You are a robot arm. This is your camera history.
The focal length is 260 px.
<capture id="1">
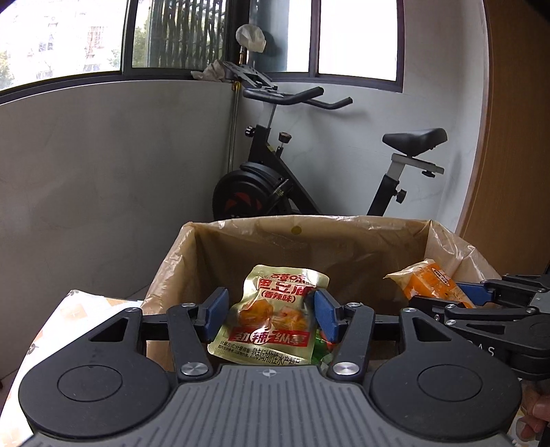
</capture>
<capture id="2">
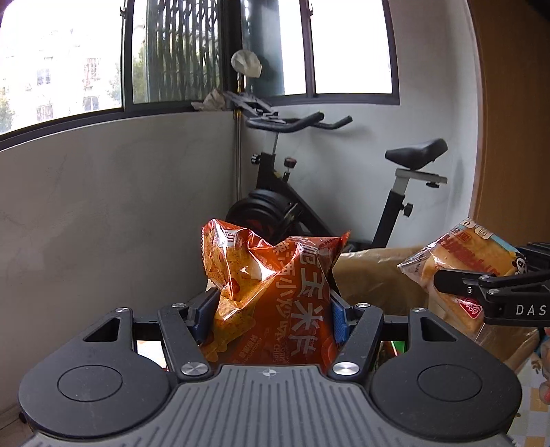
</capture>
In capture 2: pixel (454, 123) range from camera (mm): 842
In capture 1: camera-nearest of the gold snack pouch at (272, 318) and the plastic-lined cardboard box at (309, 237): gold snack pouch
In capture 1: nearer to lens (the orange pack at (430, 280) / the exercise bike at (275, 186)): orange pack
